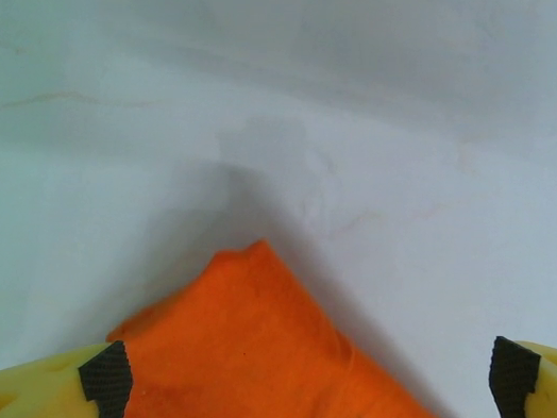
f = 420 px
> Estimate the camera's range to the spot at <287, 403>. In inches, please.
roughly 5.8 inches
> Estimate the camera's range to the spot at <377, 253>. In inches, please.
roughly 5.8 inches
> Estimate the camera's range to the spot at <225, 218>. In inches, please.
roughly 5.7 inches
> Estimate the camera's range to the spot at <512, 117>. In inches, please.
roughly 5.6 inches
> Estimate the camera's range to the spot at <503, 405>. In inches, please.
roughly 3.4 inches
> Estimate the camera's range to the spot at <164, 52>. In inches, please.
roughly 5.4 inches
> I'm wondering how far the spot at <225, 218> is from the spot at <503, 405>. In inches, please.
roughly 3.8 inches
